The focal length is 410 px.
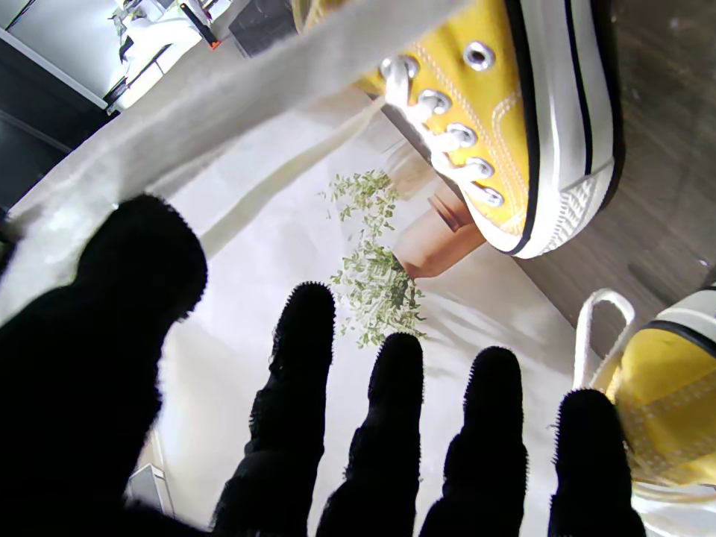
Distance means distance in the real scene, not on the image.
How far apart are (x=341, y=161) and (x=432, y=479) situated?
426 mm

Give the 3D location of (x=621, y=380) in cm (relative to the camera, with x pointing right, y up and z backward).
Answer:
(8.7, -3.7, -13.0)

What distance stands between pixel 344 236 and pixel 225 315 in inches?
8.36

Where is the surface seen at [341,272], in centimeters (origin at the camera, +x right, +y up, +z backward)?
(-2.2, -0.6, -53.7)

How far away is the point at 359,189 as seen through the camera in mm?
565

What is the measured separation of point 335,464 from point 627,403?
400 mm

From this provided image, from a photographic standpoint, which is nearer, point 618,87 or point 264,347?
point 618,87

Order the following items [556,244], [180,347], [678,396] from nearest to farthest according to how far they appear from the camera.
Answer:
[678,396]
[556,244]
[180,347]

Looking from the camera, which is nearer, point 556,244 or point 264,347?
point 556,244

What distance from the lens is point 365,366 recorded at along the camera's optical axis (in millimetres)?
482

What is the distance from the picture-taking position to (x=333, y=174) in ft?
1.945

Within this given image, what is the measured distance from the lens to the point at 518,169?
139 mm

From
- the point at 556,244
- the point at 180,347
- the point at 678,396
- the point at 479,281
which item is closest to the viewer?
the point at 678,396

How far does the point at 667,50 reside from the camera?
104mm

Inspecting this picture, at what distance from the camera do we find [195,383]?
0.580m

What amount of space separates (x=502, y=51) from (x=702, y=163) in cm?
6.8

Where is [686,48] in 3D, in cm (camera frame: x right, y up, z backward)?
(7.9, 5.3, -9.8)

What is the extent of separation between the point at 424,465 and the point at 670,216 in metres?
0.352

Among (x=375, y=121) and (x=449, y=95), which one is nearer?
(x=449, y=95)

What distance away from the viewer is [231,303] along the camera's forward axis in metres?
0.597

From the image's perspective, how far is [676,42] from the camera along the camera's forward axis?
0.328 ft

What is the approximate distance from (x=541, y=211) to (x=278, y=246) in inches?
18.75

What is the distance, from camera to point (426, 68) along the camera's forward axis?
11.6 centimetres
